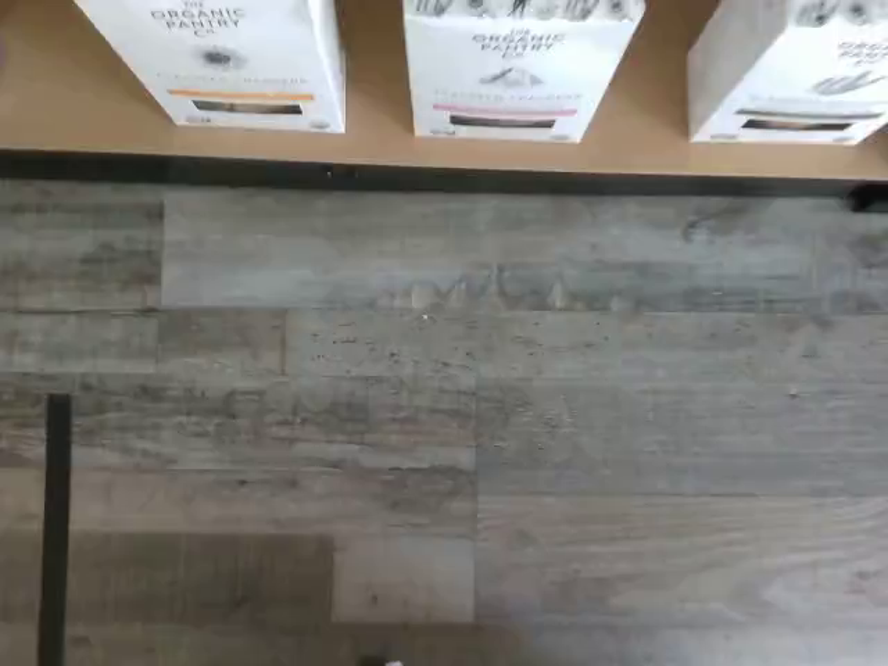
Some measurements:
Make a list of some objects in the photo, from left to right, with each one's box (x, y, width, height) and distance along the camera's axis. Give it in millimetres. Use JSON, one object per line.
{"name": "white cracker box", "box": [76, 0, 269, 132], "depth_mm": 494}
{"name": "white cracker box", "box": [404, 0, 241, 143], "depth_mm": 478}
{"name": "white cracker box", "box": [688, 0, 200, 144], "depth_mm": 479}

